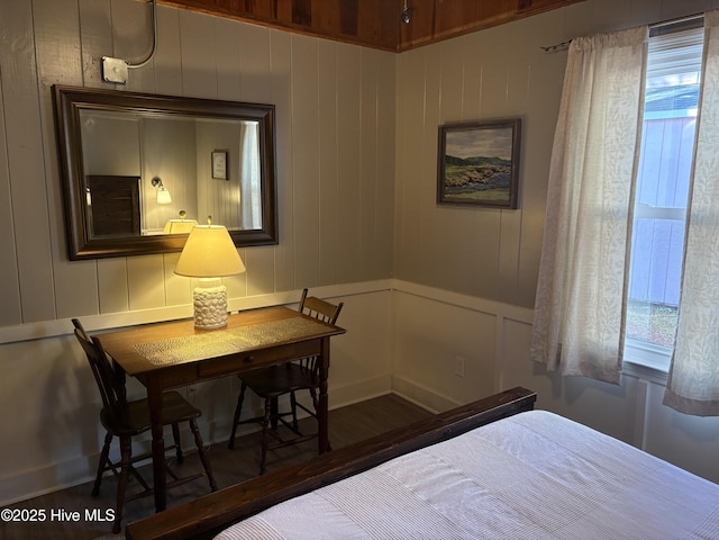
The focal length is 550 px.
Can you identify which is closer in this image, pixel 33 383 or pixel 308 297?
pixel 33 383

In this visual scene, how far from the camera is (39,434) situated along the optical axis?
259cm

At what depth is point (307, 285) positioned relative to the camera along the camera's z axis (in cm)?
337

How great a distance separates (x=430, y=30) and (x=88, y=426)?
9.47 ft

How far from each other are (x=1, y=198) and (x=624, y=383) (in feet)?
9.44

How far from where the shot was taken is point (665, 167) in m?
2.33

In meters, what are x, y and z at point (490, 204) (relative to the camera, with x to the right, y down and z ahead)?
(0.72, -0.36, 3.06)

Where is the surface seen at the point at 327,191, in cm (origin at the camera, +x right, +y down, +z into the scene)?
(-20, -48, 338)

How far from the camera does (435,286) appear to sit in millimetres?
3477

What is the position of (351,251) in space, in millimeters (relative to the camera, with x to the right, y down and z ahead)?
(-54, -119, 3543)

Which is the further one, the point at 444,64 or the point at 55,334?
the point at 444,64

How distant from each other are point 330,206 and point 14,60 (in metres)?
1.74

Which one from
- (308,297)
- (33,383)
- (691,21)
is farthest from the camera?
(308,297)

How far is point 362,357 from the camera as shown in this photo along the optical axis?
3.71 m

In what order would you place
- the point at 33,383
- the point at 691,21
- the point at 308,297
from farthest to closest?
the point at 308,297
the point at 33,383
the point at 691,21

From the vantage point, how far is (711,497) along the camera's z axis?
1478 mm

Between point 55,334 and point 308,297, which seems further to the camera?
point 308,297

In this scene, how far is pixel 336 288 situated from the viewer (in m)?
3.50

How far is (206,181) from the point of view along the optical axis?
2867mm

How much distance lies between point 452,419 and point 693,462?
45.1 inches

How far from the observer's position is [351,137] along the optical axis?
3438 mm

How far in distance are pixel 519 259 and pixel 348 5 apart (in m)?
1.82

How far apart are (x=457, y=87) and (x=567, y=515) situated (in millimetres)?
2458
